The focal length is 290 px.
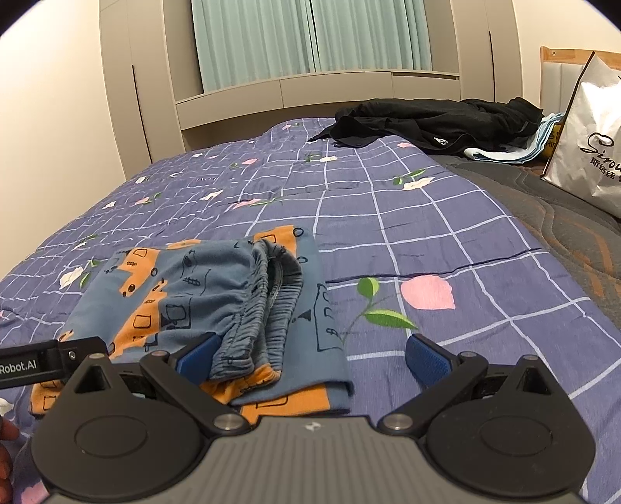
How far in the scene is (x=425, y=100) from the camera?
78.4cm

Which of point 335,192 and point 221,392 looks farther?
point 335,192

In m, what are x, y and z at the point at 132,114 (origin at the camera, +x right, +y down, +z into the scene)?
(-1.233, -1.054, 1.472)

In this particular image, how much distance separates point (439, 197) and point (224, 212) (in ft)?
0.922

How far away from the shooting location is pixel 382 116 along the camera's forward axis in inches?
31.94

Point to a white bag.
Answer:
(590, 136)

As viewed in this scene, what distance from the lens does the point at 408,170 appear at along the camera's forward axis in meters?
0.423

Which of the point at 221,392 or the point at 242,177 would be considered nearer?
the point at 221,392

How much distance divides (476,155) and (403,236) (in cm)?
57.2

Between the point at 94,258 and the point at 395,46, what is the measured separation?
228.4 cm

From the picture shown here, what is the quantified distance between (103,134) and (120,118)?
16.8 centimetres

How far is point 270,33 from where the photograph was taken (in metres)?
1.587

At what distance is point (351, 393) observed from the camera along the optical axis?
0.128 meters

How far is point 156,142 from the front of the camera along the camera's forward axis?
1.601 m

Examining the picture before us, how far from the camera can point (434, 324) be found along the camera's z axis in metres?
0.164

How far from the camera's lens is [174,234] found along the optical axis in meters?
0.366

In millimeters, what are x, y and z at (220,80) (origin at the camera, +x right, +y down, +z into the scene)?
(-710, -1446, 1778)

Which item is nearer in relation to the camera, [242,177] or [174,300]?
[174,300]
